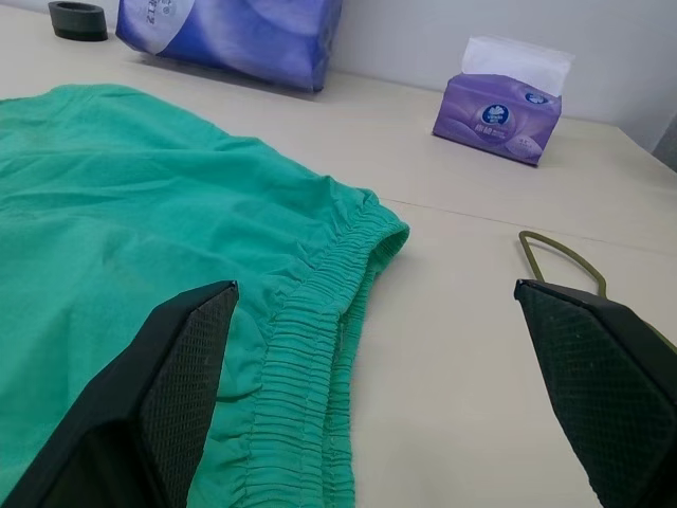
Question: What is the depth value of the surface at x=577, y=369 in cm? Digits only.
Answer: 7.8

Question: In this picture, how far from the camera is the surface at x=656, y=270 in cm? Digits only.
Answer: 31.2

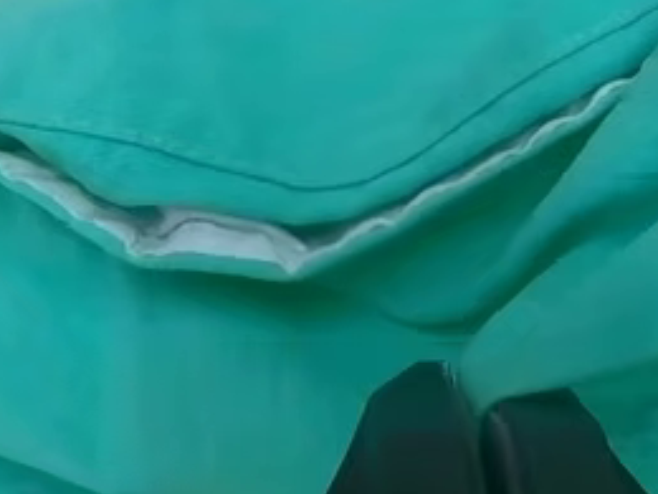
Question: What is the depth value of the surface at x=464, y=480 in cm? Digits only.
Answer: 7.1

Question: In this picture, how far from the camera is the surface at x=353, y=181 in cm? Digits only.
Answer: 12.4

